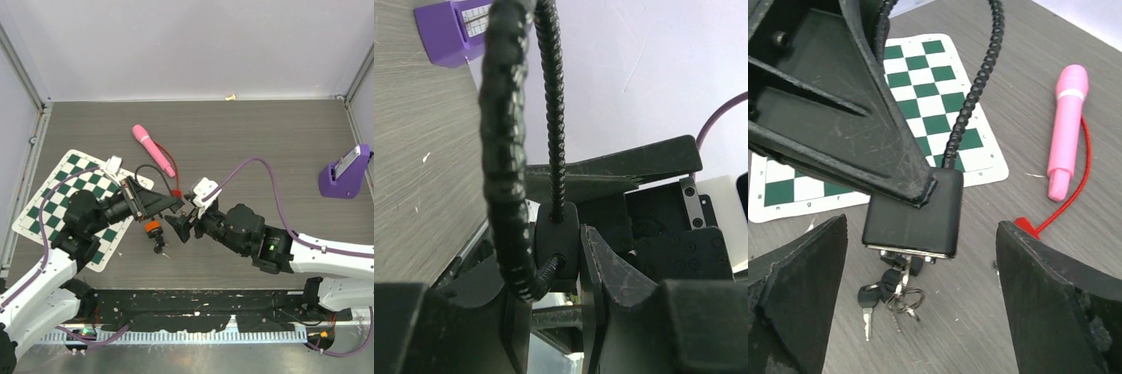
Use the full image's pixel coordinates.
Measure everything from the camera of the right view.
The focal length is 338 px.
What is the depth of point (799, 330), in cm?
9.6
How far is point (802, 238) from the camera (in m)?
0.116
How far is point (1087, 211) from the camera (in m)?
0.417
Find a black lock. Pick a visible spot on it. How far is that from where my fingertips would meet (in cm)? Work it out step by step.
Where the fingertips would meet: at (917, 226), depth ≈ 14.9 cm
Black lock: at (915, 214), depth ≈ 11.7 cm
Ahead = object depth - fingertip depth = 11.7 - 14.9 = -3.2 cm
Right of the fingertips ≈ 0.0 cm
Down from the fingertips ≈ -0.8 cm
Total distance = sqrt(ahead^2 + right^2 + down^2) = sqrt((-3.2)^2 + 0.0^2 + (-0.8)^2) = 3.3 cm
